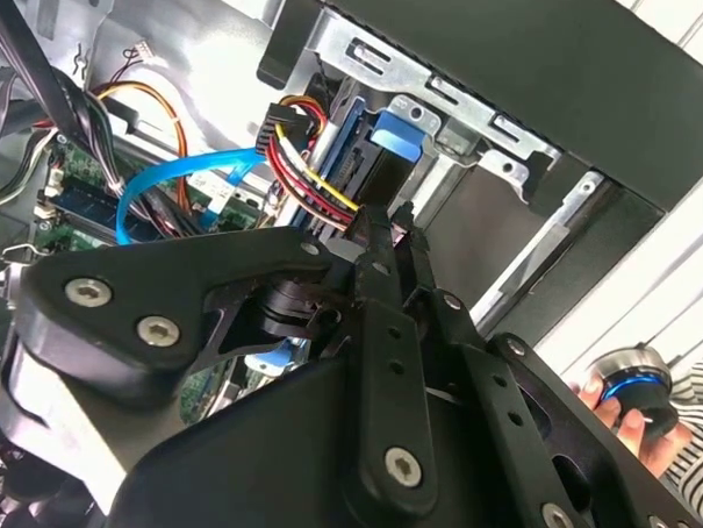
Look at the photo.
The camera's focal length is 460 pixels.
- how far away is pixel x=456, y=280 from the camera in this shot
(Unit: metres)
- I'd say 0.250 metres.
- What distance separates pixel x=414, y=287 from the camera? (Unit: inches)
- Around 5.2 inches.
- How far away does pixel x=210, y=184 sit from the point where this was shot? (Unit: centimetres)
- About 26.6 centimetres.
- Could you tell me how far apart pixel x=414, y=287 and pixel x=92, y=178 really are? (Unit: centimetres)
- Around 27.3 centimetres.
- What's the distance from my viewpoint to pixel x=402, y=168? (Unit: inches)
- Looks like 6.3 inches.
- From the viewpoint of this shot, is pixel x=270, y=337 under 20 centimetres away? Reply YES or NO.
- YES
